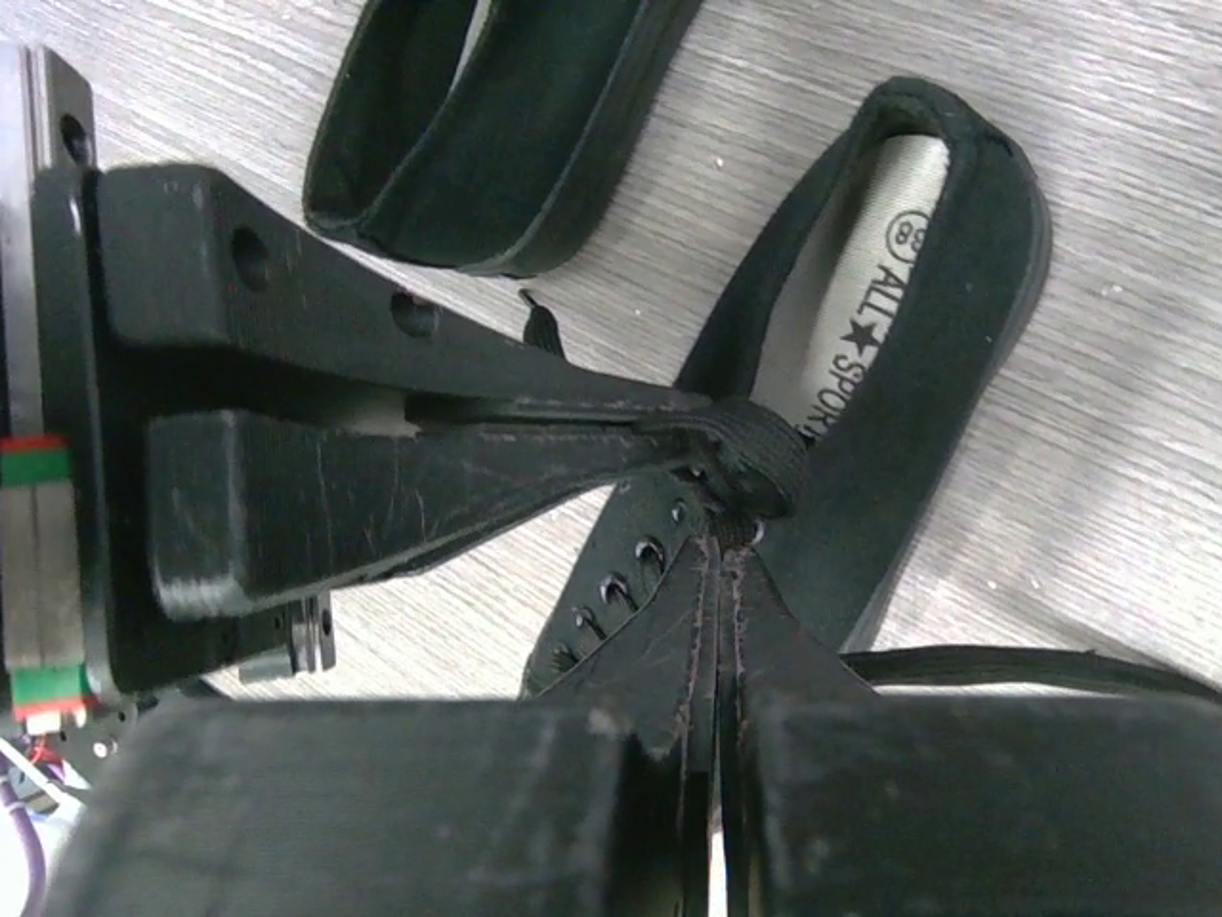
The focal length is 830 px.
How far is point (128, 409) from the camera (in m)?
0.093
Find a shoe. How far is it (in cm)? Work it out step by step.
Position in the image: (493, 90)
Edge pixels: (316, 138), (636, 138)
Apparent size = 636 - 316 = 320 px
Real size: about 8.9 cm
Depth = focal length * real size / apparent size = 830 * 8.9 / 320 = 23.1 cm
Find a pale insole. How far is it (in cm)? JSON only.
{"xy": [837, 306], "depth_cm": 22.1}
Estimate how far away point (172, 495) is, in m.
0.090
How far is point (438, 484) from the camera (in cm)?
13.0
